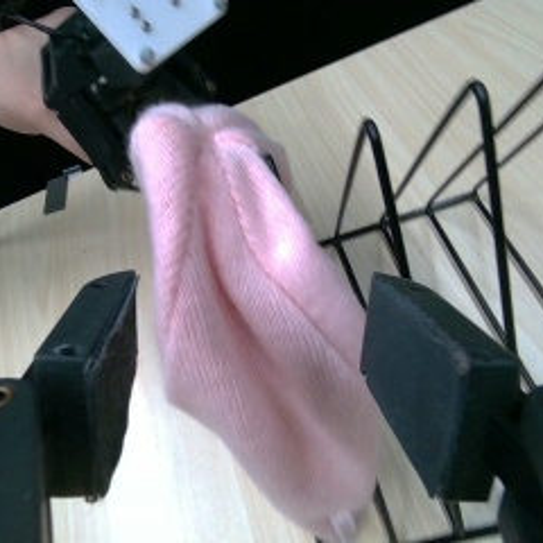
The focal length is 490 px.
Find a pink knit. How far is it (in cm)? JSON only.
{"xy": [259, 306], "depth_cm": 14.1}
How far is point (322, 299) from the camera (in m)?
0.141
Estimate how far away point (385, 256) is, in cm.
32.5
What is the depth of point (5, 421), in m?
0.062
